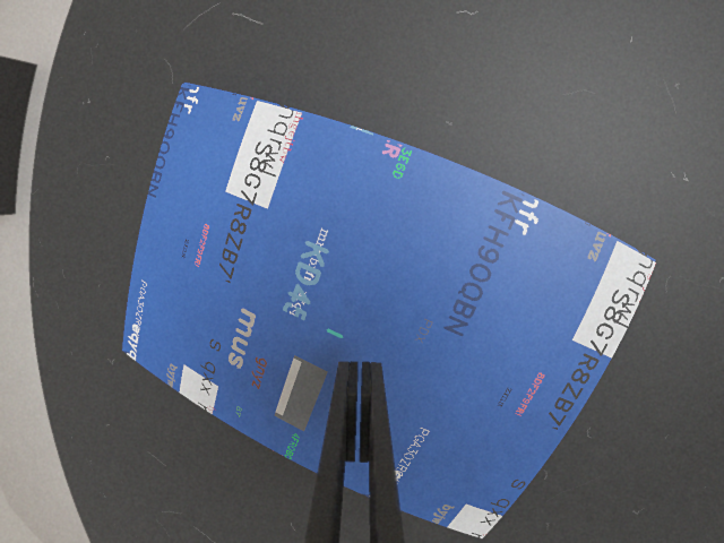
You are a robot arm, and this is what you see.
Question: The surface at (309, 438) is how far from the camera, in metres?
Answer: 0.149m

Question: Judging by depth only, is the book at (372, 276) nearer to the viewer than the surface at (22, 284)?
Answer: yep

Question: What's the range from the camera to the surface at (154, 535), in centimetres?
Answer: 23.1cm

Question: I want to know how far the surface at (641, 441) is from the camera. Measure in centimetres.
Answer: 13.0cm

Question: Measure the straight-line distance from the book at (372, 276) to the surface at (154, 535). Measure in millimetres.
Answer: 307mm

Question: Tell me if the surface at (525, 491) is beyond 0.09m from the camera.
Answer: yep

